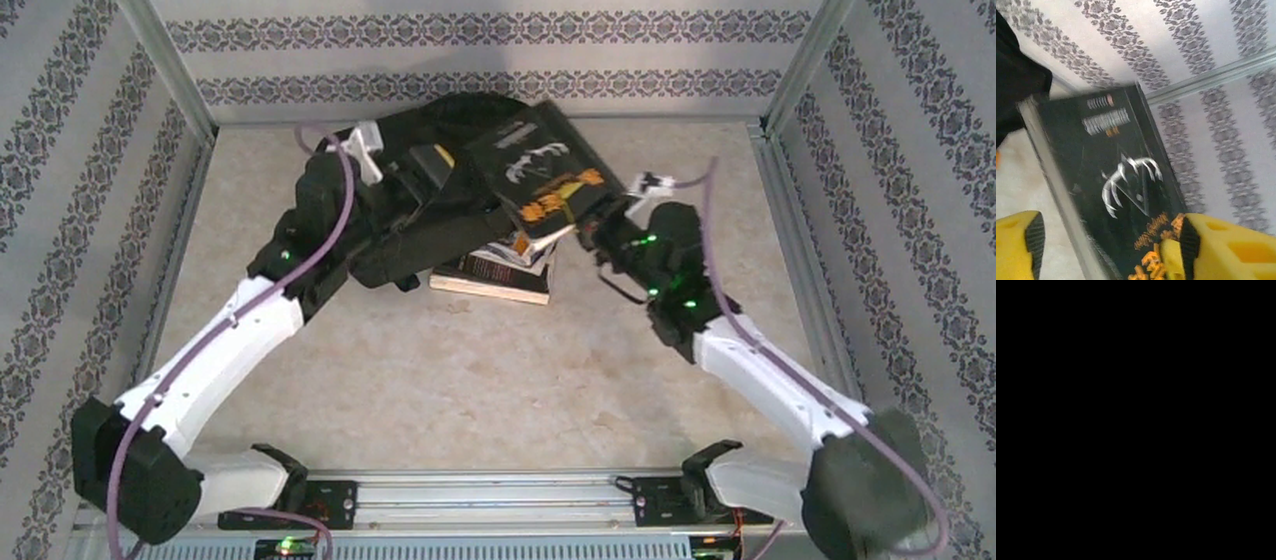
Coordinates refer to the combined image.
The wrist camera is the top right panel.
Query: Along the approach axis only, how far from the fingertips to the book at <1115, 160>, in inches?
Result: 4.7 inches
